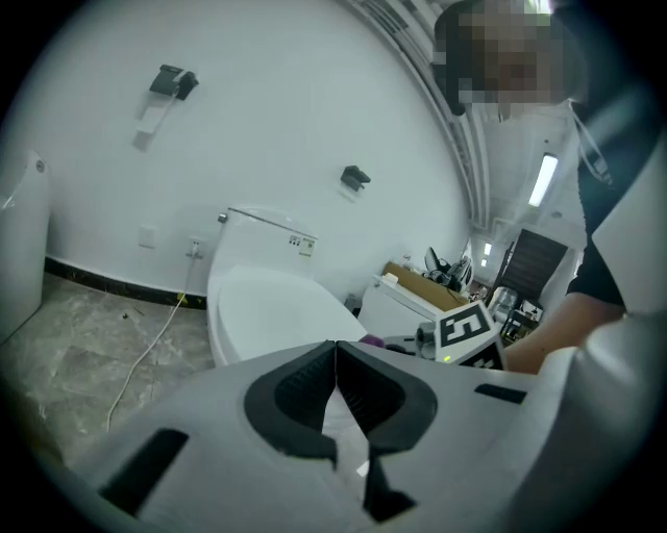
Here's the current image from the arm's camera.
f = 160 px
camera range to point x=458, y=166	72.4 in.
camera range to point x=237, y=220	18.0 in.
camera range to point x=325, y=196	36.9 in.
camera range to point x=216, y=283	16.0 in.
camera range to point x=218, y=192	23.8 in.
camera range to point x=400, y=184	51.1 in.
